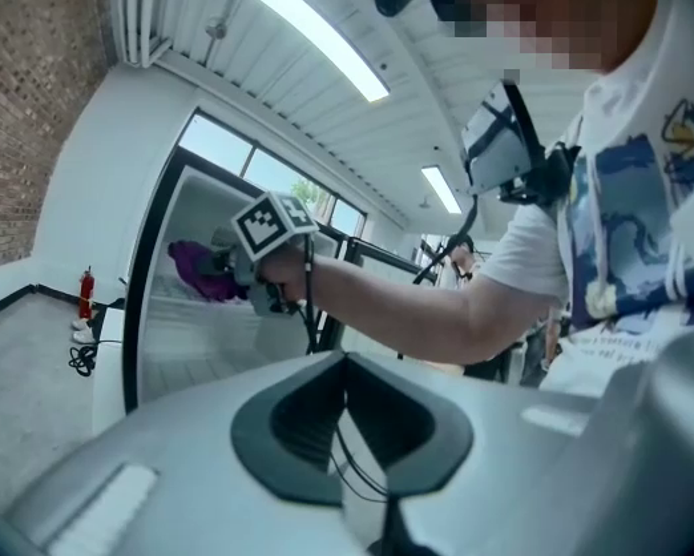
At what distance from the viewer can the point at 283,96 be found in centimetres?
165.5

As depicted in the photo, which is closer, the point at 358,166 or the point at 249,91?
the point at 249,91

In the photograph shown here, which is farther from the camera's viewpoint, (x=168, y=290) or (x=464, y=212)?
(x=464, y=212)

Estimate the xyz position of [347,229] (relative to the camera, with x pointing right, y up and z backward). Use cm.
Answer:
(1.5, 97.0, -391.3)

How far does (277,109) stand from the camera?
6.214 feet

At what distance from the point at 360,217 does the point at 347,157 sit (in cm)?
150.4

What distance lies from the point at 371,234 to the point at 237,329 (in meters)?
3.684

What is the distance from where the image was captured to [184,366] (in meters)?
0.386

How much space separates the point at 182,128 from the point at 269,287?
2.618 m

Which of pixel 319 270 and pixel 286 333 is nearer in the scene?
pixel 319 270

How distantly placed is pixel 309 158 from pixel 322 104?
979 mm

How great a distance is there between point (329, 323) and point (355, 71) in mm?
1565

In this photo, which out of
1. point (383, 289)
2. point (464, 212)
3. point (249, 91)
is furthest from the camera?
point (464, 212)

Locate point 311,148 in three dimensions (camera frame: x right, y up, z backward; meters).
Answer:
(-0.503, 1.845, -2.490)

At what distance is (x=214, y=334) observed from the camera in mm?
484

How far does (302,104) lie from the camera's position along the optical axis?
1749 mm

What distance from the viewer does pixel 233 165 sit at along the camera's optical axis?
2.120 meters

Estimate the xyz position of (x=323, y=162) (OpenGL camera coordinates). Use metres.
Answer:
(-0.349, 1.726, -2.708)

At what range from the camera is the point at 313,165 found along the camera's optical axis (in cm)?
273.7

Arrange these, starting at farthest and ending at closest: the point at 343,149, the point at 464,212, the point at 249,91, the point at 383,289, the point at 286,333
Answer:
the point at 464,212 > the point at 343,149 > the point at 249,91 > the point at 286,333 > the point at 383,289

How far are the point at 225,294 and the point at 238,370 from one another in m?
0.298

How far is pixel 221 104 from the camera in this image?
1.588 meters

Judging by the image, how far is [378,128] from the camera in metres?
1.913
